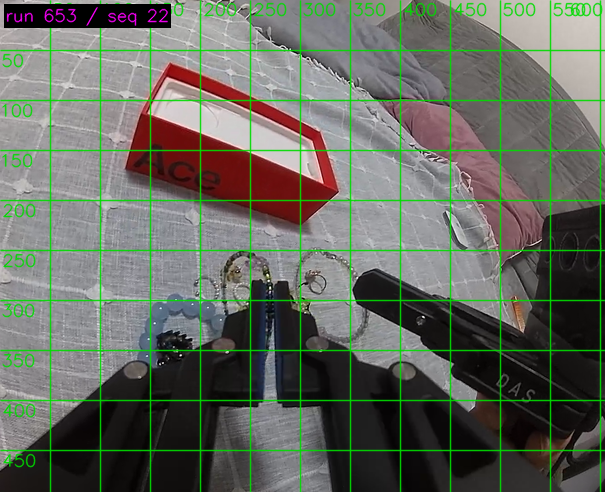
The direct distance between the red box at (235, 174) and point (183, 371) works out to 17.2 cm.
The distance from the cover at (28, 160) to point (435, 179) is 75.3 cm.
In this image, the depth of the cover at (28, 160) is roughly 13.0 cm.
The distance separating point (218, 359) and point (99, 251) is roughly 13.5 cm.
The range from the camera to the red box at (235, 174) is 21.1 cm.
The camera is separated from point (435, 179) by 64.2 cm.
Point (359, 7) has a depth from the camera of 153.8 cm.
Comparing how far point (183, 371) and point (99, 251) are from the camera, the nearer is point (183, 371).
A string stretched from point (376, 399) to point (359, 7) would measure 237.3 cm.
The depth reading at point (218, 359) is 7.4 cm.
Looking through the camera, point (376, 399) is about 6.9 cm away.
